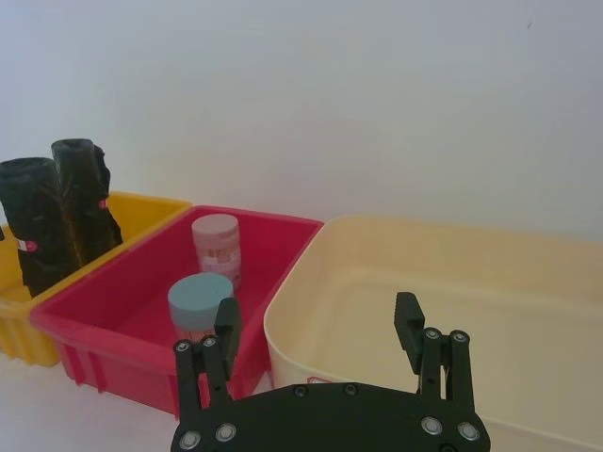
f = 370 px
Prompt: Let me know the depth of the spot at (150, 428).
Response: About 27.6 cm.

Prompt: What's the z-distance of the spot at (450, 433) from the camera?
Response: About 9.8 cm.

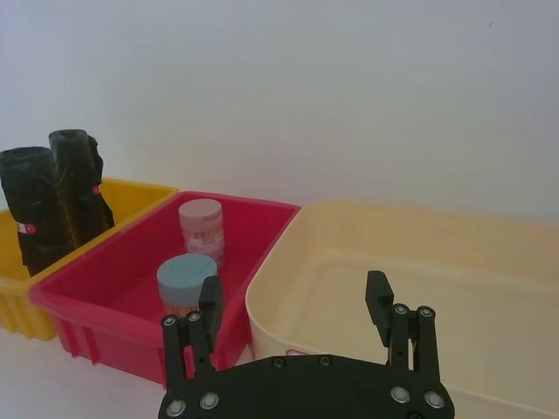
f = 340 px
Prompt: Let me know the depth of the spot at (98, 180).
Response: About 42.9 cm.

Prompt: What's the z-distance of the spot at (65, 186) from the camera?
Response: About 41.0 cm.

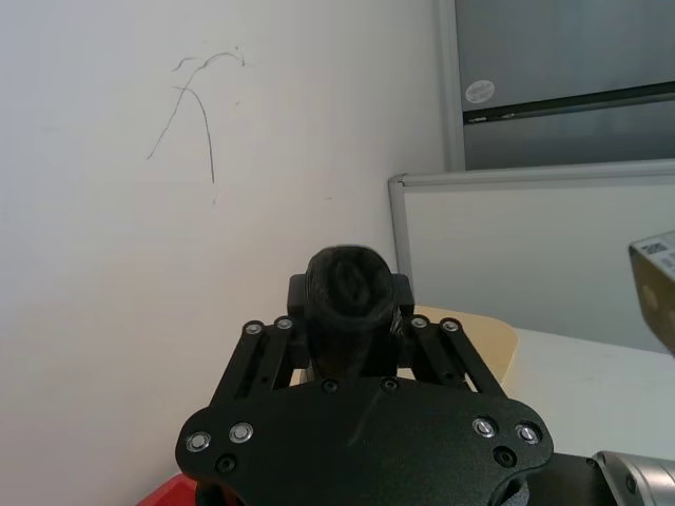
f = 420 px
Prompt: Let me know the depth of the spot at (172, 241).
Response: About 42.0 cm.

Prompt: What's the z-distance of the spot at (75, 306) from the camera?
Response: About 36.3 cm.

